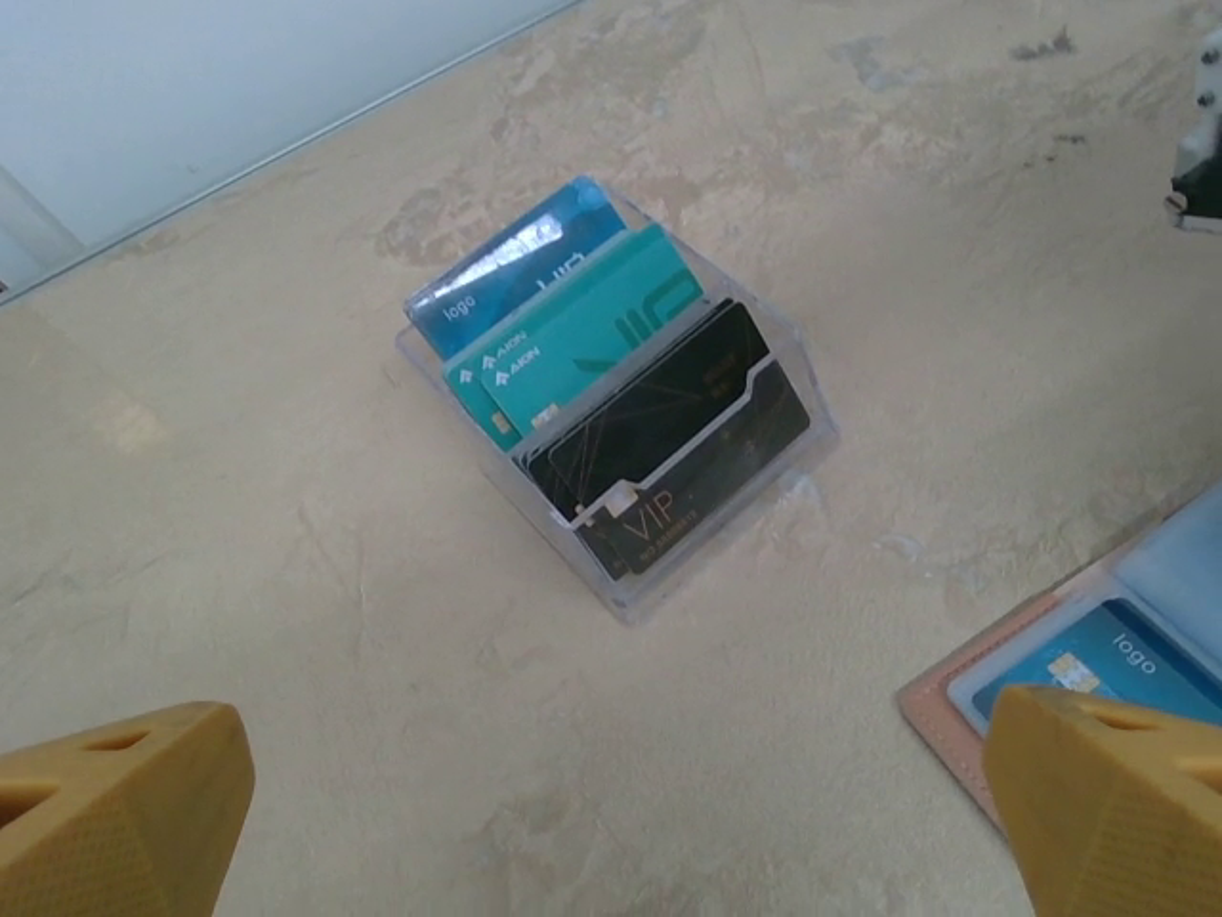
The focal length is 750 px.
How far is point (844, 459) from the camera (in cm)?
27.0
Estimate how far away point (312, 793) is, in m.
0.25
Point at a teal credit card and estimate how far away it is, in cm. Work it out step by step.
Location: (596, 316)
Edge pixels: (494, 398), (676, 252)
Size in pixels = sqrt((676 - 494)^2 + (398 - 252)^2) = 233 px
Physical size: about 8.5 cm
Depth = focal length * physical size / size in pixels = 750 * 8.5 / 233 = 27.4 cm
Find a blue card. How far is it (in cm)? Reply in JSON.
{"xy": [1110, 654], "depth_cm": 20.7}
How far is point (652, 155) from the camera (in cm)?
40.0
